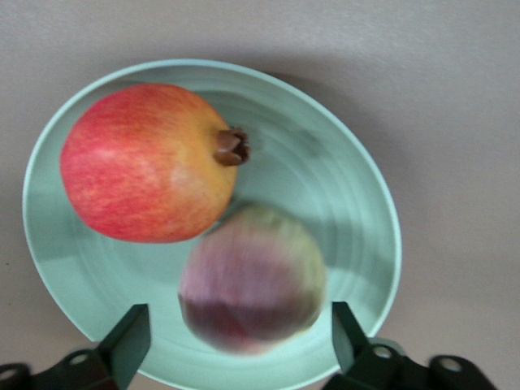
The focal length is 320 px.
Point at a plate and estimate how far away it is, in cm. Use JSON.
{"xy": [341, 186], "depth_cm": 17.2}
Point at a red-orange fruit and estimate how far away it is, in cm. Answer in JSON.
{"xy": [147, 162], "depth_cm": 12.5}
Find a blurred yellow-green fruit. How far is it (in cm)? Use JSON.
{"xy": [252, 280], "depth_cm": 14.1}
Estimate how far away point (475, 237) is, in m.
0.186
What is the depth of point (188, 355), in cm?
23.1
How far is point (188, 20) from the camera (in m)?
0.164
